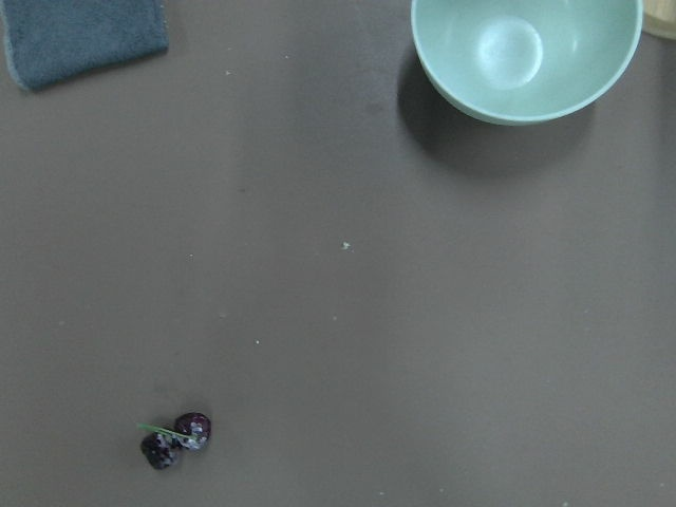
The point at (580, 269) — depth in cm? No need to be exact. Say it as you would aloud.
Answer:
thirty-three centimetres
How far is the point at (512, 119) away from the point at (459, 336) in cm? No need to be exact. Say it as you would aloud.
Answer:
fifteen centimetres
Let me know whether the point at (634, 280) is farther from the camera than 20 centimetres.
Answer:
yes
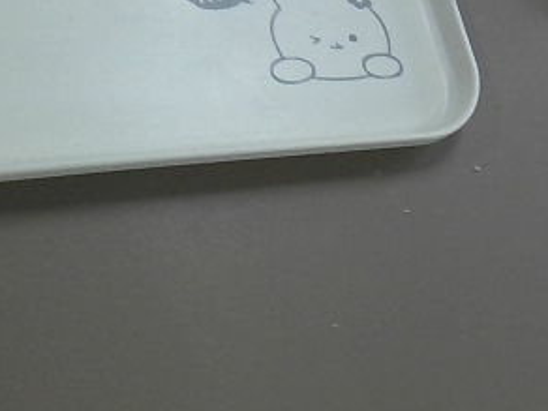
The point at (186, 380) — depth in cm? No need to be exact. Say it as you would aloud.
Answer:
thirty centimetres
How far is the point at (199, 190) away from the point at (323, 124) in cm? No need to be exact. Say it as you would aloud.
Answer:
six centimetres
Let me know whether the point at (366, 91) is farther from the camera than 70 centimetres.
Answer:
no
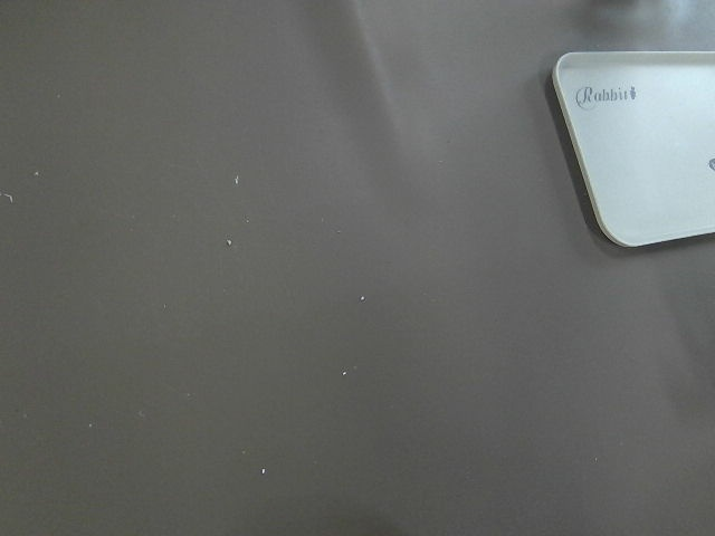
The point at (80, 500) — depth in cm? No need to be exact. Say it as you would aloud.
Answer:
thirty-five centimetres
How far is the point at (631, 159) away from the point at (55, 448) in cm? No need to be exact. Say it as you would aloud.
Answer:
fifty-nine centimetres
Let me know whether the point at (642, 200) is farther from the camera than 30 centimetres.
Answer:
yes
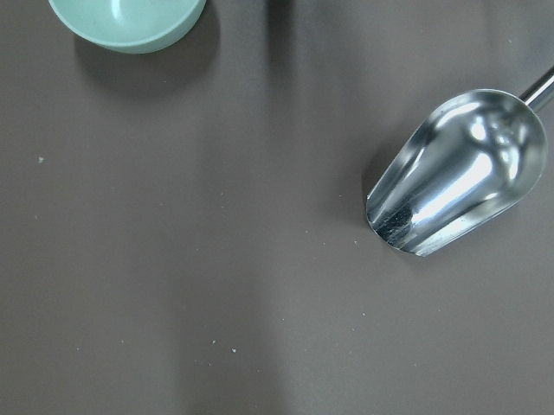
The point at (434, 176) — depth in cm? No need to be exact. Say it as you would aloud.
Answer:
thirty-three centimetres
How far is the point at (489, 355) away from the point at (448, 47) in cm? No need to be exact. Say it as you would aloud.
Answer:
twenty-seven centimetres
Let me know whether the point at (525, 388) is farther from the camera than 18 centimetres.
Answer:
yes
